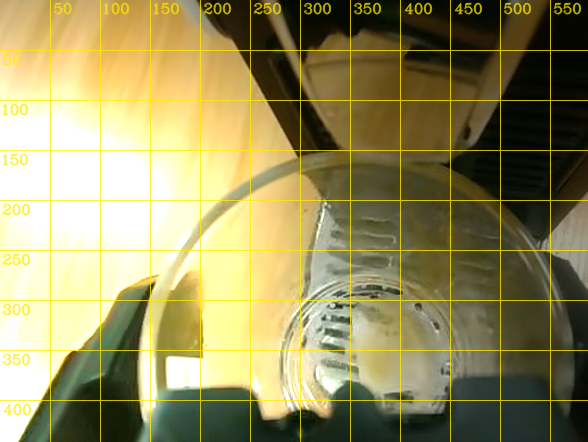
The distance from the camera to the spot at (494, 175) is 4.7 inches.
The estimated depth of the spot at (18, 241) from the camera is 9.6 inches.
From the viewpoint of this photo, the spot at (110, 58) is 10.7 inches away.
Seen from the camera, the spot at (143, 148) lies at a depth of 9.6 inches.
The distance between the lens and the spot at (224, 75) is 9.7 inches.
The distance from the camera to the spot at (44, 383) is 8.3 inches.
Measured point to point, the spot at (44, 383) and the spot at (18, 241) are 3.1 inches apart.
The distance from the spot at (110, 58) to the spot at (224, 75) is 2.8 inches.
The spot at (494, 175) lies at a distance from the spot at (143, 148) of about 7.2 inches.
